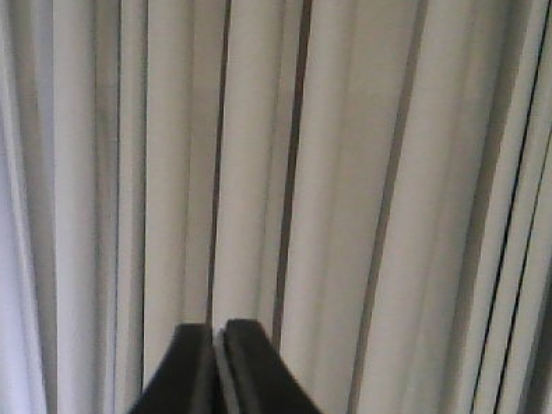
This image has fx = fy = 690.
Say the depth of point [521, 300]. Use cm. 103.7 cm
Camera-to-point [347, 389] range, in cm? 116.8 cm
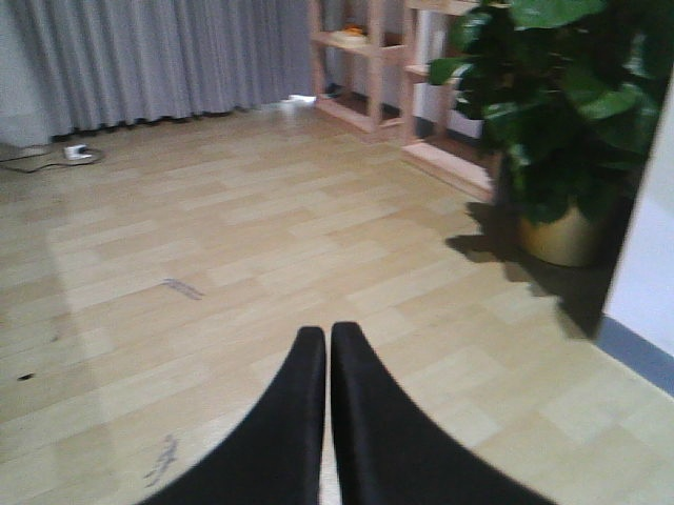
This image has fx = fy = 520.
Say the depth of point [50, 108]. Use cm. 279.5 cm
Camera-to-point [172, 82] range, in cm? 305.9 cm
